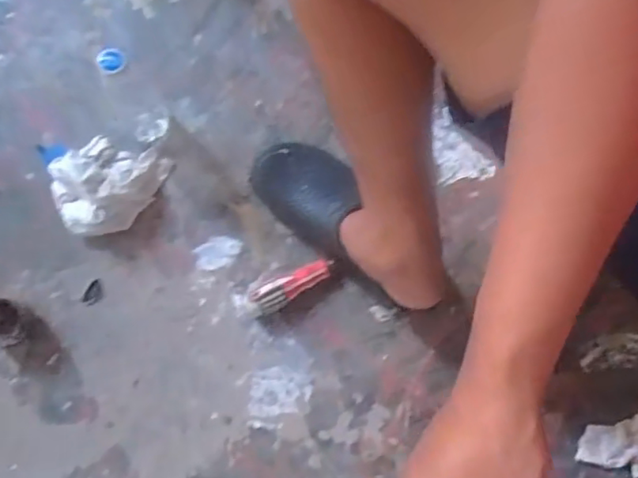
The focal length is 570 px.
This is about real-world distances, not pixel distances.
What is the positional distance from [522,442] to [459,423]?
3.4 cm

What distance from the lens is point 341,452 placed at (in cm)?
68.9

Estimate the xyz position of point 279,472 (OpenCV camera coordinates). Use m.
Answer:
(-0.047, 0.279, 0.679)

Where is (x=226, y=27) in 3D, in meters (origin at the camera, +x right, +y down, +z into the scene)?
(-0.130, -0.298, 0.801)

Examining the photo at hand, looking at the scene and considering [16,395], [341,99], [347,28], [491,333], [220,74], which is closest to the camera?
[491,333]

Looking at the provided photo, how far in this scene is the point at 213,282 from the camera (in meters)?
0.727

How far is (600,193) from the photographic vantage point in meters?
0.307

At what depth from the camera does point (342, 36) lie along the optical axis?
1.339ft

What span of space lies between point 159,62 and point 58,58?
14.3 centimetres

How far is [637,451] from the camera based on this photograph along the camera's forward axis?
68.3 cm

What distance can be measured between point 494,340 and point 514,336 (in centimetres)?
1.2

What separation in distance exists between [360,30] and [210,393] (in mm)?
472

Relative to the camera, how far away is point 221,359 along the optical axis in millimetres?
705

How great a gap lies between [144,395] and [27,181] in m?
0.319

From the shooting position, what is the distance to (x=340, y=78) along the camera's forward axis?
17.13 inches

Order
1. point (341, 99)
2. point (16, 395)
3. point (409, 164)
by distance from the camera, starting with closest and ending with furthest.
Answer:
point (341, 99), point (409, 164), point (16, 395)

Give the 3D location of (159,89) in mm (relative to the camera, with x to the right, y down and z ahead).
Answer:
(-216, -202, 771)

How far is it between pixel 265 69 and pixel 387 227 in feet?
1.187

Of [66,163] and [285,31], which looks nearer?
[66,163]

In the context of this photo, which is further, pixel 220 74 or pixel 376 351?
pixel 220 74

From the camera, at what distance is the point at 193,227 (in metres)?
0.736

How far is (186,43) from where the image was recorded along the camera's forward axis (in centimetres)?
79.1

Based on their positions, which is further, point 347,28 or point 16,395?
point 16,395
